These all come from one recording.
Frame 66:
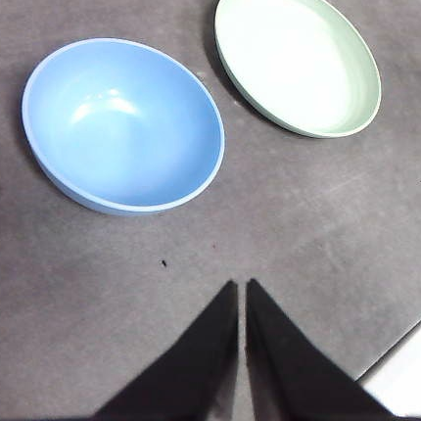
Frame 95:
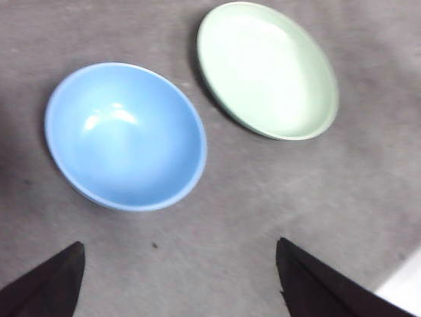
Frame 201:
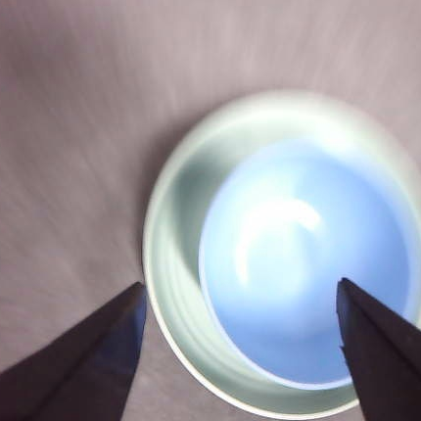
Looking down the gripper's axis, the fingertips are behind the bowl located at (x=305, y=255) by 0.171 m.
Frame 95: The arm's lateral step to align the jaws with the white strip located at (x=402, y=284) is 0.265 m right.
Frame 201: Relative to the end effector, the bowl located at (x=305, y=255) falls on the right.
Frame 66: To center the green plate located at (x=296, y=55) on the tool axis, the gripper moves 0.059 m right and 0.035 m up.
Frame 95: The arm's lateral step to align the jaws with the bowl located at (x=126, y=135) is 0.055 m left.
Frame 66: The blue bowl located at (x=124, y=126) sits 0.257 m from the gripper's fingertips.
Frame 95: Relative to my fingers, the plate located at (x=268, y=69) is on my right.
